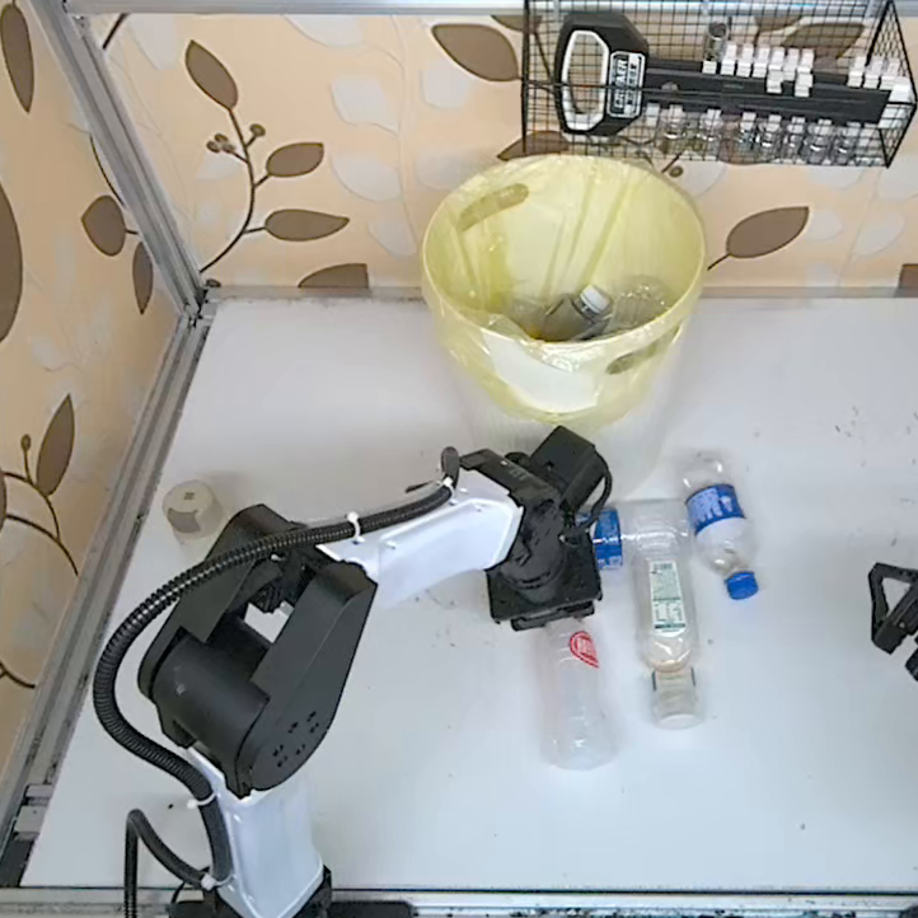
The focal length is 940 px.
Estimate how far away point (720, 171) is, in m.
1.12
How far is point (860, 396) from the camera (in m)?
1.14
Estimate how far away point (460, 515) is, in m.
0.62
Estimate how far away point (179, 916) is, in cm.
76.7
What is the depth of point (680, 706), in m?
0.85
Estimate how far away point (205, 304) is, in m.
1.26
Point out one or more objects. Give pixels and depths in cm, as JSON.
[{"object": "small bottle blue cap", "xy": [717, 516], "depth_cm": 95.5}]
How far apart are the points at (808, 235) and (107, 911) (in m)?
1.01
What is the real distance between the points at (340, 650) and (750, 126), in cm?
62.4
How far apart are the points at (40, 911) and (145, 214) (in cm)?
74.9
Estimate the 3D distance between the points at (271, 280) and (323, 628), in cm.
86.7
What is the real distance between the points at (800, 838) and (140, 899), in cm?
55.9
